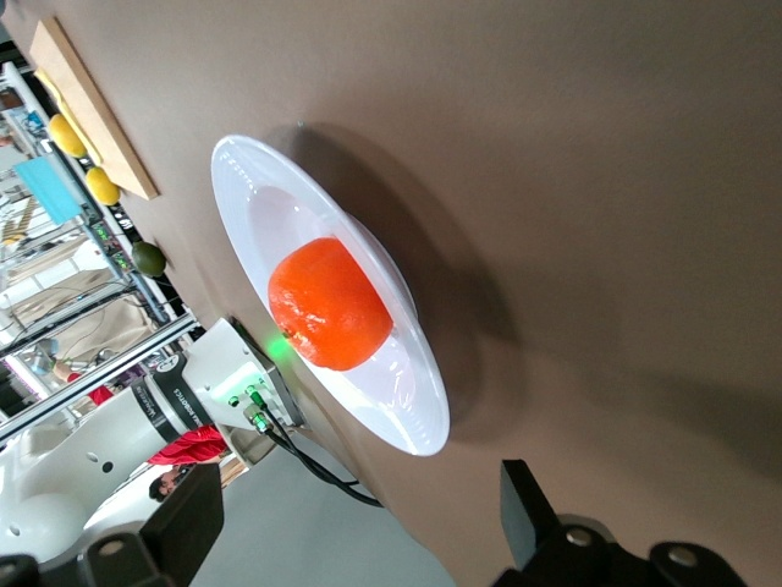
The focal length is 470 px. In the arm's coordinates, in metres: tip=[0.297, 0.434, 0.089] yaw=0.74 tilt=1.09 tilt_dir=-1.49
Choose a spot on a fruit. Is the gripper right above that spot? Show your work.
Fruit: at (330, 311)
Where the gripper would land: (524, 327)
Offset right in the picture ≈ -0.080 m
Offset up in the picture ≈ -0.027 m (measured parallel to the ground, though from here the point appears above the landing spot)
Picture right, in the arm's axes = (cos(yaw), sin(yaw)) = (cos(0.74), sin(0.74)) = (0.738, 0.674)
Picture up, in the arm's axes = (-sin(yaw), cos(yaw)) = (-0.674, 0.738)
Move = offset right × picture right + offset up × picture up = -0.080 × (0.738, 0.674) + (-0.027) × (-0.674, 0.738) = (-0.041, -0.074) m
New position = tip + move = (0.297, 0.434) + (-0.041, -0.074) = (0.256, 0.360) m
Distance to move = √((-0.041)² + (-0.074)²) = 0.085 m
Lined up (within 0.02 m)? 0.085 ≥ 0.02, so no
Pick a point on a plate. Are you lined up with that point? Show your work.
Plate: at (275, 208)
Where the gripper would land: (524, 327)
Offset right in the picture ≈ -0.171 m
Offset up in the picture ≈ -0.032 m (measured parallel to the ground, though from here the point appears above the landing spot)
Picture right, in the arm's axes = (cos(yaw), sin(yaw)) = (cos(0.74), sin(0.74)) = (0.738, 0.674)
Picture up, in the arm's axes = (-sin(yaw), cos(yaw)) = (-0.674, 0.738)
Move = offset right × picture right + offset up × picture up = -0.171 × (0.738, 0.674) + (-0.032) × (-0.674, 0.738) = (-0.105, -0.139) m
New position = tip + move = (0.297, 0.434) + (-0.105, -0.139) = (0.192, 0.295) m
Distance to move = √((-0.105)² + (-0.139)²) = 0.174 m
Lined up (within 0.02 m)? 0.174 ≥ 0.02, so no
